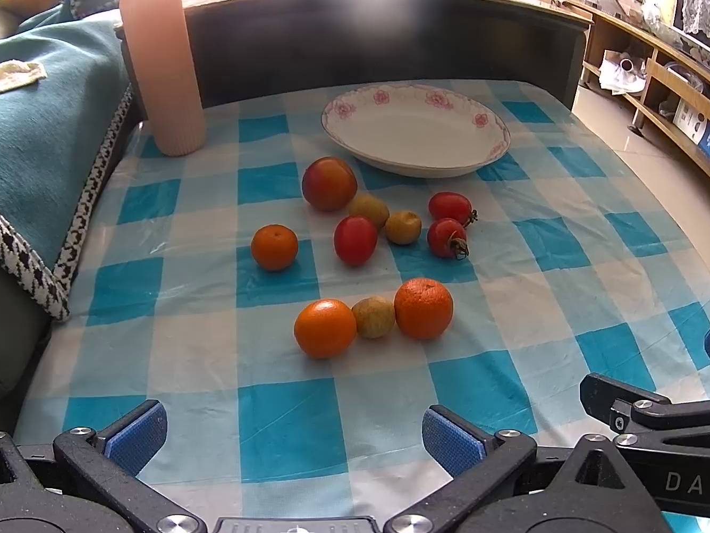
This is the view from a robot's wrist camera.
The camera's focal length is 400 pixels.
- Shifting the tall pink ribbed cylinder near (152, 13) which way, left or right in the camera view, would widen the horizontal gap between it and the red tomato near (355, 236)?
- left
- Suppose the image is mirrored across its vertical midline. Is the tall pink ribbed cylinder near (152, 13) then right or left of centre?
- right
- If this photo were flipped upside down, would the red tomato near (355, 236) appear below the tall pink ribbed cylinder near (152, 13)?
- no
